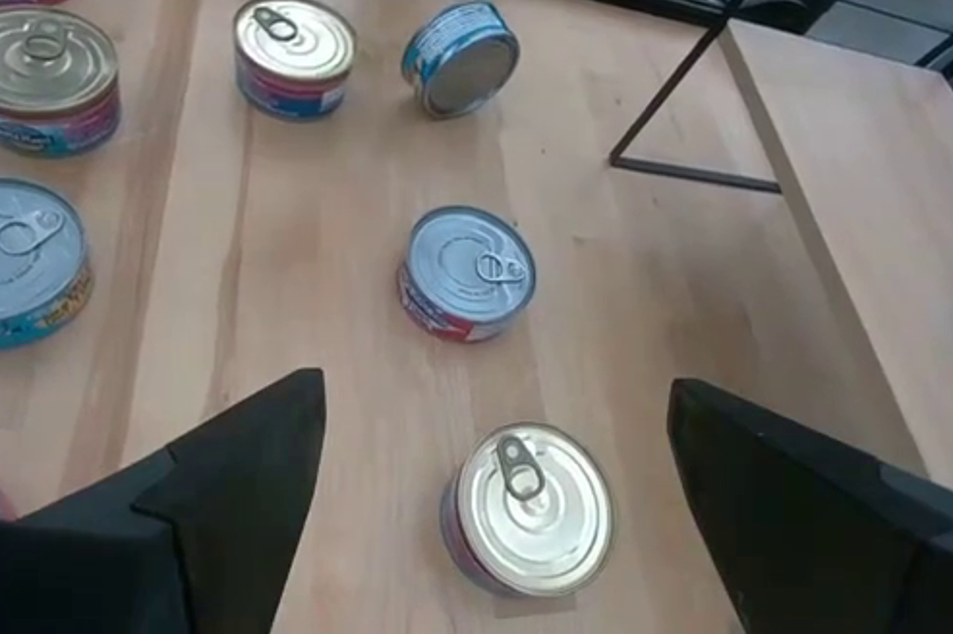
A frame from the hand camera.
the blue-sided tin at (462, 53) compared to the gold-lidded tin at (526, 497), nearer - the gold-lidded tin
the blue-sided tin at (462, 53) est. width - 7.8cm
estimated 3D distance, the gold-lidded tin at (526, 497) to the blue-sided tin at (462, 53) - 29.2cm
